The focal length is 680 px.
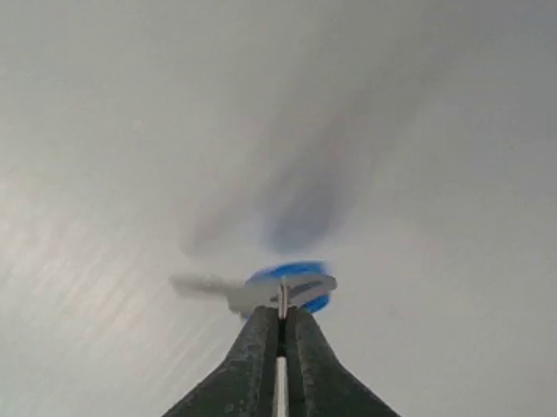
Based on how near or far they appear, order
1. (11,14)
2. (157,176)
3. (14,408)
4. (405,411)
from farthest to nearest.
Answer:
(405,411) → (14,408) → (157,176) → (11,14)

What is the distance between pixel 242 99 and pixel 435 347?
107 millimetres

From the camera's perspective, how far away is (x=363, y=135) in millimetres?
194

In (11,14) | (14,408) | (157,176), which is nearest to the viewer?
(11,14)

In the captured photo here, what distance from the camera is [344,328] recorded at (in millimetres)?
218

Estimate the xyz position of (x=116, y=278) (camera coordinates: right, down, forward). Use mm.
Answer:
(-48, 21, 201)

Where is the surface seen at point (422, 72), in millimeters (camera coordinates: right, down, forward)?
(40, -38, 189)

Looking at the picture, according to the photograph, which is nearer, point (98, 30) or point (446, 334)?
point (98, 30)

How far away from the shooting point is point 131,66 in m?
0.179

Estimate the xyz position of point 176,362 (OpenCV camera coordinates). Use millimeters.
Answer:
(-33, 50, 215)

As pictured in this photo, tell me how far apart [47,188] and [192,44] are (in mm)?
57

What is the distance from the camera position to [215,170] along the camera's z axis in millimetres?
192

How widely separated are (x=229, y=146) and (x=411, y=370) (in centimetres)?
10.1

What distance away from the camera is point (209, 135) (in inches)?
7.43

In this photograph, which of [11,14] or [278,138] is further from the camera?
[278,138]

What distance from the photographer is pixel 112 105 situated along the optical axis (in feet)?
0.598

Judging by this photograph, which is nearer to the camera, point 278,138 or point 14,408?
point 278,138

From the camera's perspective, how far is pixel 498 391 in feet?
0.778

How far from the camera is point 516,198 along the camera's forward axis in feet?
0.683

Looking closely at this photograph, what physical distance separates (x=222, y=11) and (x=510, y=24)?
7.9cm

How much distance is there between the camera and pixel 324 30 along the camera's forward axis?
0.182 m

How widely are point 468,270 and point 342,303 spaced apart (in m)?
0.042

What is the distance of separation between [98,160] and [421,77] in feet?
0.304
